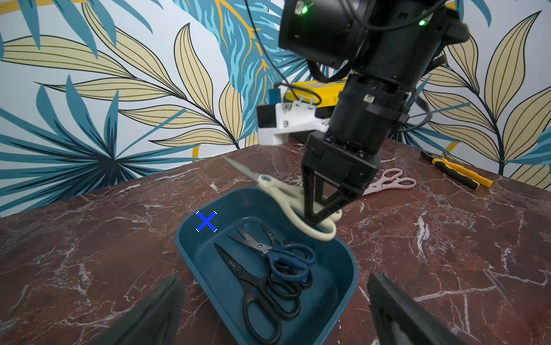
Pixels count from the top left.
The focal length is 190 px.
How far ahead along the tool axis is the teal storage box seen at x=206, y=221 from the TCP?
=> 20.2 cm.
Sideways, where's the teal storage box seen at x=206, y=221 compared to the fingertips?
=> Left by 12.0 cm.
